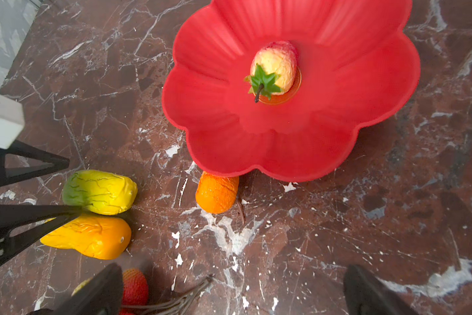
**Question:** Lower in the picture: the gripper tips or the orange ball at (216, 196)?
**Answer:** In the picture, the gripper tips appear lower than the orange ball at (216, 196).

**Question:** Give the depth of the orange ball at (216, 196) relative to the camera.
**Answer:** I'd say 212 mm.

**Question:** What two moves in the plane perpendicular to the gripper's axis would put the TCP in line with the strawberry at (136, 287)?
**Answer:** The alignment correction needed for the strawberry at (136, 287) in gripper coordinates is 95 mm to the left and 138 mm down.

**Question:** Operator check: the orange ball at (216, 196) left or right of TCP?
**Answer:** Looks like left.

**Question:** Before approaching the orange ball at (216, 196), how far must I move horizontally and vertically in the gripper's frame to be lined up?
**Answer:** The in-plane displacement from the gripper axis to the orange ball at (216, 196) amounts to 12 mm to the left and 48 mm down.

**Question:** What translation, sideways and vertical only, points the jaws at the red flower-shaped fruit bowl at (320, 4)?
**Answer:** Needs 107 mm to the right and 107 mm up to point at the red flower-shaped fruit bowl at (320, 4).

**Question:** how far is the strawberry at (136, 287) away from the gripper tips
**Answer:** 188 mm from the fingertips.

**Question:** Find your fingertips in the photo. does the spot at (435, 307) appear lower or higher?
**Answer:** In the photo, the spot at (435, 307) appears lower than the fingertips.

